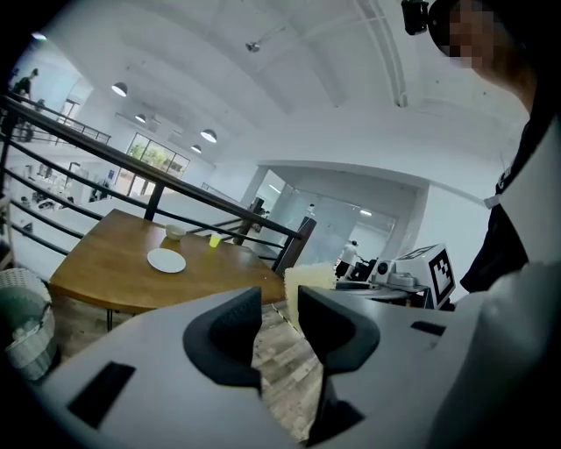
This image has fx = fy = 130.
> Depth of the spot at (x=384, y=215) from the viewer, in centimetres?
300.7 cm or so.
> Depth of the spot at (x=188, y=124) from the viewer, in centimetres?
390.3 cm or so.
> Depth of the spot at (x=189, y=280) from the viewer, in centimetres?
43.5 cm or so.
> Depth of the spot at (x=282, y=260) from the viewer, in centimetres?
182.9 cm or so.
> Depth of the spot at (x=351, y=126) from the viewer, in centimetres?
196.8 cm or so.
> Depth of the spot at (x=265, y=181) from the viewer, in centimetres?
437.7 cm or so.
